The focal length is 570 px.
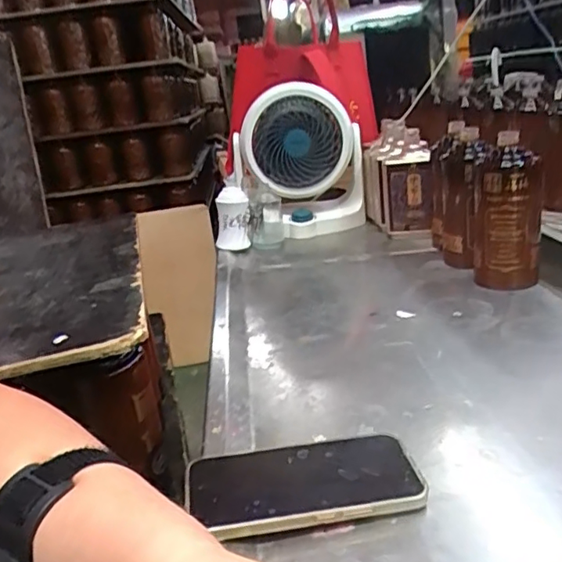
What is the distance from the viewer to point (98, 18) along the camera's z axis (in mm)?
1633

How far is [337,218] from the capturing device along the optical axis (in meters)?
1.026

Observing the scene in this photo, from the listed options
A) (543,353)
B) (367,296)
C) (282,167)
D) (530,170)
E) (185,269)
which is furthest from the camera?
(185,269)

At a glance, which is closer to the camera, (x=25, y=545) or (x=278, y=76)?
(x=25, y=545)

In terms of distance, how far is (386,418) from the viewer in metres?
0.475

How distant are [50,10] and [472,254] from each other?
145.3 cm

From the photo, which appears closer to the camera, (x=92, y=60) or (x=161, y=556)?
(x=161, y=556)

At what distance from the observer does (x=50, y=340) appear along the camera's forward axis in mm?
518

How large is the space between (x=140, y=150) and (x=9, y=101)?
37.7cm

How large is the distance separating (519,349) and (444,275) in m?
0.229

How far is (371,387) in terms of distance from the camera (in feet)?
1.728

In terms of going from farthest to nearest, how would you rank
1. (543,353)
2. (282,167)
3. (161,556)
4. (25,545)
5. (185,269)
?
(185,269) > (282,167) > (543,353) > (25,545) > (161,556)

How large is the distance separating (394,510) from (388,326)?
1.008ft

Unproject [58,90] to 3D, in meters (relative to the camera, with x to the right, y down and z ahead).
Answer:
(-0.674, -0.577, 1.718)

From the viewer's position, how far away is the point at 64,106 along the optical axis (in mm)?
1731

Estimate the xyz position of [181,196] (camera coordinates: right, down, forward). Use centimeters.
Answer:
(-31.6, -27.1, 181.2)

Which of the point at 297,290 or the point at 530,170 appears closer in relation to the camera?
the point at 530,170

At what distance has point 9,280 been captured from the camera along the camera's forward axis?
2.291 feet

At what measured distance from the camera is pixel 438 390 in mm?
510

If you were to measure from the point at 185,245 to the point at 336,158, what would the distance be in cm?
96.2

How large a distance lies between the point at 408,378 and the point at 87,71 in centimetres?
151.4

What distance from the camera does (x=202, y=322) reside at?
184.3 cm

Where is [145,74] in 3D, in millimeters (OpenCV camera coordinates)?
(-400, -608, 1672)
